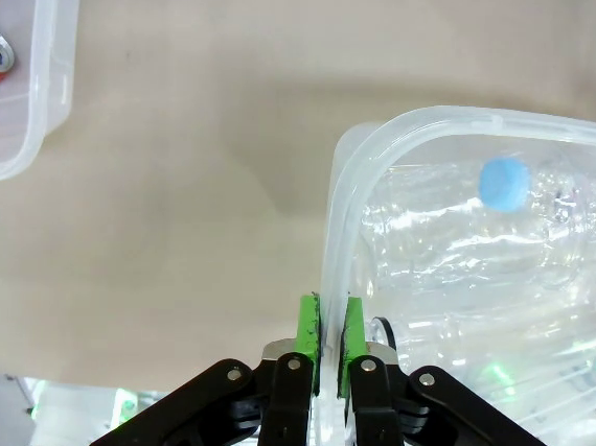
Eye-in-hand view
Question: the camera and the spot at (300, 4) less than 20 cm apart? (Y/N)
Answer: N

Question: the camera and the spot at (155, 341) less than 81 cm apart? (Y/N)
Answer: Y

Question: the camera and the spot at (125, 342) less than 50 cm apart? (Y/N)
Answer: Y

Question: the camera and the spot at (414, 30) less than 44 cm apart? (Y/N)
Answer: Y

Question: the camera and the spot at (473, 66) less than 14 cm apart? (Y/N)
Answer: N

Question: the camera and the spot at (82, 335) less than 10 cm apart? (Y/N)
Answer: N

